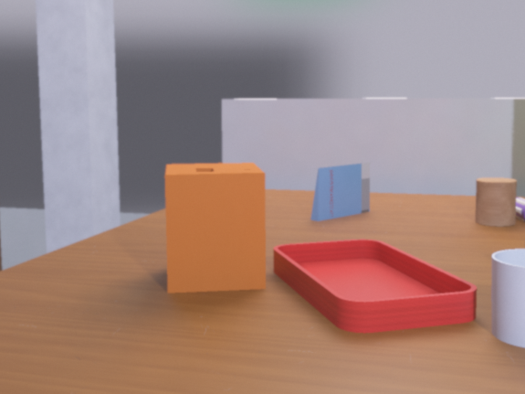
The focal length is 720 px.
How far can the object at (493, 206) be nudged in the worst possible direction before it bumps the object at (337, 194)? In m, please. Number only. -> 0.116
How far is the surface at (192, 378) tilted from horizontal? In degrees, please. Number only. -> 0
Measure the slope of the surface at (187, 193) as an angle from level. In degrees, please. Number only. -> 90
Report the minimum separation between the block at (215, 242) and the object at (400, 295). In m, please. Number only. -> 0.011
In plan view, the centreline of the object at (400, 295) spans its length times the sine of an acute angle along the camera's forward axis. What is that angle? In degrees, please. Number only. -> 75
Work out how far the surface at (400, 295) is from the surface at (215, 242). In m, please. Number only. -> 0.124
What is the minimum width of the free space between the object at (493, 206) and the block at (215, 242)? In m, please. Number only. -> 0.268
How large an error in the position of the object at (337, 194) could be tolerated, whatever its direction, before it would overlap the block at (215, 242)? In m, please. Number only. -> 0.193
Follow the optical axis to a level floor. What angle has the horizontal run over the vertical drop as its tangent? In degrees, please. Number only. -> 82
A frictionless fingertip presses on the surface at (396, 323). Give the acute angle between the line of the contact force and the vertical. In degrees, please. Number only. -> 90
